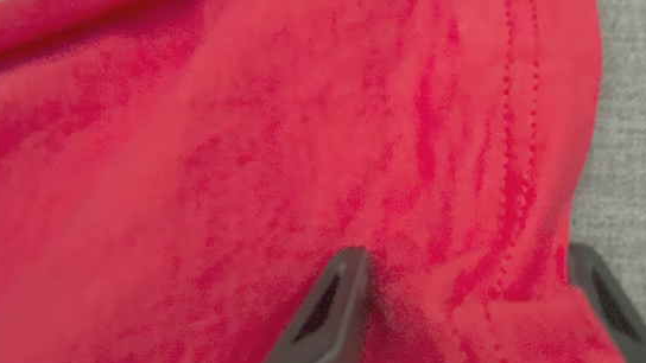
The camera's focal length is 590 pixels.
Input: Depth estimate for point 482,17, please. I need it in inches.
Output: 4.3 inches
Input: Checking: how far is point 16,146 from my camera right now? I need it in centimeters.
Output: 12.8 centimeters
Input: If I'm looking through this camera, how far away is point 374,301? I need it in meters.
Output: 0.095 meters
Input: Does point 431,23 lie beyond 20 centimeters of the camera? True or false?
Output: false
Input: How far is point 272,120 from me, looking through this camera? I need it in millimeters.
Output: 112 millimeters
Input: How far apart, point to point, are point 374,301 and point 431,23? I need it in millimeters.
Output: 55 millimeters
